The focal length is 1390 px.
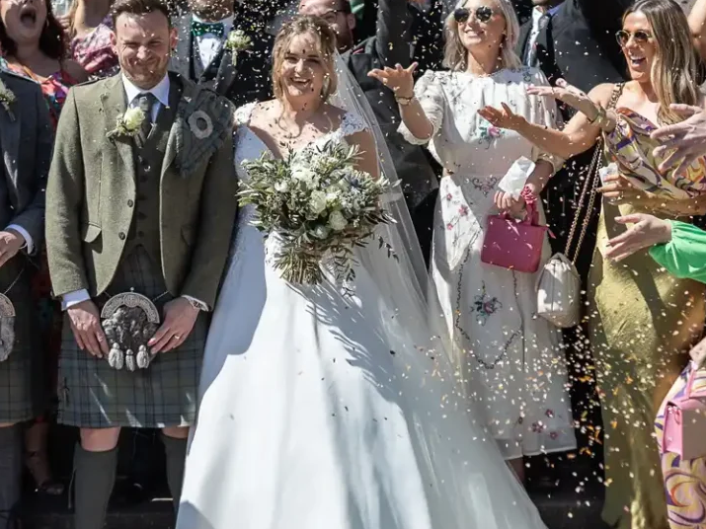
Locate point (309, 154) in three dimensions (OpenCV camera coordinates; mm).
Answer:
(-147, -372, 4668)

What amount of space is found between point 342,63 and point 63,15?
2000 mm

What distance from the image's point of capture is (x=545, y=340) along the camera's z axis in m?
5.12

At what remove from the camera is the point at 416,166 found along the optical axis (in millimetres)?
5358

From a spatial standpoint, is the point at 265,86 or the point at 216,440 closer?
the point at 216,440

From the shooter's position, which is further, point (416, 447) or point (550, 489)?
point (550, 489)

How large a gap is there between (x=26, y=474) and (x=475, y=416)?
1.89 m

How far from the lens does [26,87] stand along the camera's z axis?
502cm

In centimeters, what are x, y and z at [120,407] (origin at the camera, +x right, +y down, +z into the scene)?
(-79, 48, 480)

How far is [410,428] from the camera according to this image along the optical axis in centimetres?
464

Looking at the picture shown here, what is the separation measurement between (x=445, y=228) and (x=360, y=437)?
957 millimetres

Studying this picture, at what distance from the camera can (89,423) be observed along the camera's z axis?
481 cm

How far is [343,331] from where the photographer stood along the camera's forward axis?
4693 mm

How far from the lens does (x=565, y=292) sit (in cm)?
501

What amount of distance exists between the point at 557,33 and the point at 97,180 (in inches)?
79.5

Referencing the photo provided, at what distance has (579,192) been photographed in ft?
17.5

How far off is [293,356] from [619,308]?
1.22 metres

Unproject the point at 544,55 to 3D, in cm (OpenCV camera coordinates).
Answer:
(79, -86, 568)

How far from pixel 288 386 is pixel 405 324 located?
0.49 m

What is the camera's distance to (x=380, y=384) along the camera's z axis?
15.3 ft
